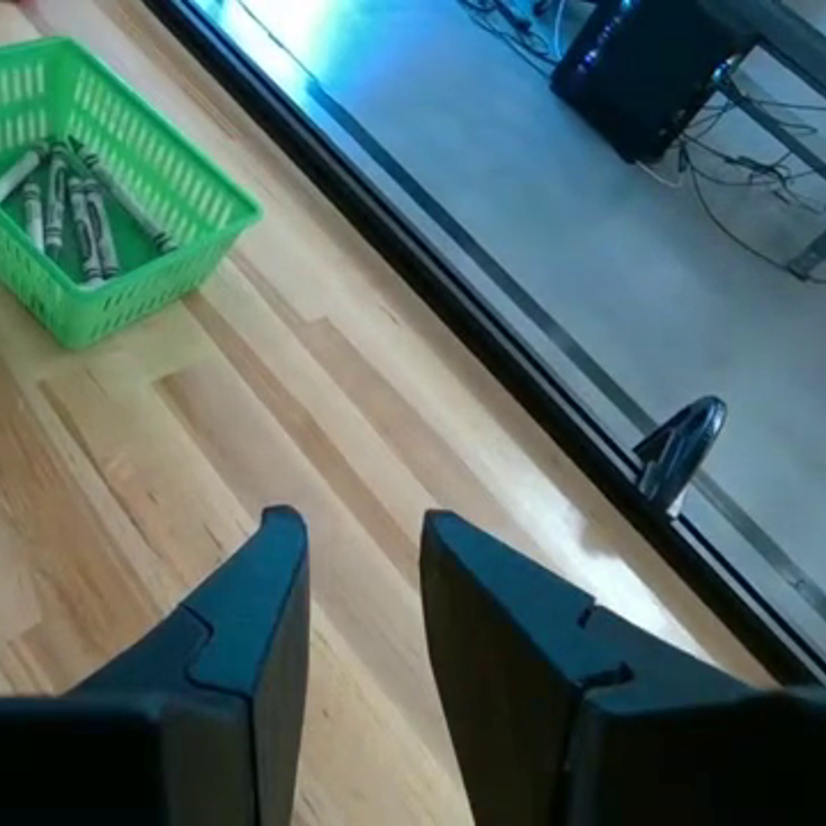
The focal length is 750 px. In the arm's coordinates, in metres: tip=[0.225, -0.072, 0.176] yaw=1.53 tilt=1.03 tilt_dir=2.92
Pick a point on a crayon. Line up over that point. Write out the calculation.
Crayon: pixel (79, 147)
Where the gripper would land: (167, 787)
Offset right in the image ≈ -0.090 m
Offset up in the image ≈ 0.314 m
Image right, in the arm's axes = (cos(yaw), sin(yaw)) = (cos(1.53), sin(1.53)) = (0.041, 0.999)
Image up, in the arm's axes = (-sin(yaw), cos(yaw)) = (-0.999, 0.041)
Move = offset right × image right + offset up × image up = -0.090 × (0.041, 0.999) + 0.314 × (-0.999, 0.041) = (-0.317, -0.077) m
Goal = tip + move = (0.225, -0.072) + (-0.317, -0.077) = (-0.092, -0.149) m
Distance to move = √((-0.317)² + (-0.077)²) = 0.326 m
Lined up already (within 0.02 m)? 0.326 ≥ 0.02, so no
